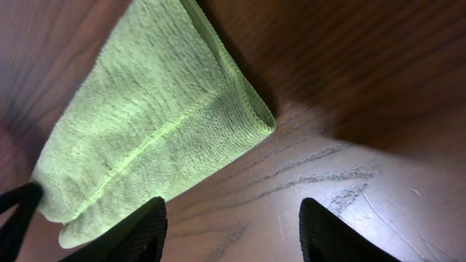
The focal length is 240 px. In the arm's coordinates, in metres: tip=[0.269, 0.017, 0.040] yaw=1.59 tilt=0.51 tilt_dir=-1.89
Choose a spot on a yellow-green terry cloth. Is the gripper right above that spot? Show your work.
Yellow-green terry cloth: at (167, 115)
Spot straight below the gripper: (271, 169)
Gap right in the image ≈ -0.068 m
Gap up in the image ≈ 0.027 m
Image right, in the arm's axes = (cos(yaw), sin(yaw)) = (cos(1.59), sin(1.59)) = (-0.019, 1.000)
Image up, in the arm's axes = (-sin(yaw), cos(yaw)) = (-1.000, -0.019)
Move = gap right × image right + gap up × image up = -0.068 × (-0.019, 1.000) + 0.027 × (-1.000, -0.019) = (-0.026, -0.069) m
Target = tip + move = (0.269, 0.017) + (-0.026, -0.069) = (0.243, -0.052) m
Length of the move = √((-0.026)² + (-0.069)²) = 0.074 m
Lined up (within 0.02 m)? 0.074 ≥ 0.02, so no
